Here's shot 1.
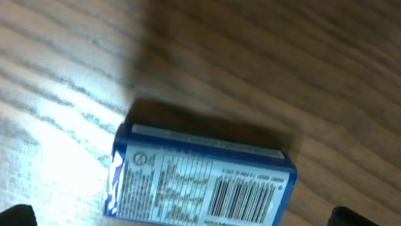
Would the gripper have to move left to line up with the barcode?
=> Nope
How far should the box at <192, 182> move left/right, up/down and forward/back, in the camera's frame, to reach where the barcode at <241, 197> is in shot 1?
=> 0.8 in to the right; 0.3 in down; 0.1 in forward
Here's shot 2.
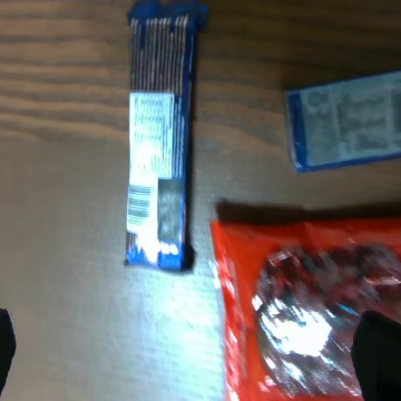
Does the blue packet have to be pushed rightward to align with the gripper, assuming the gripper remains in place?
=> Nope
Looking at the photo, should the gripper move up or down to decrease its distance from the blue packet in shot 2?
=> Up
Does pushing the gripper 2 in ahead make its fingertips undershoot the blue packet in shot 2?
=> Yep
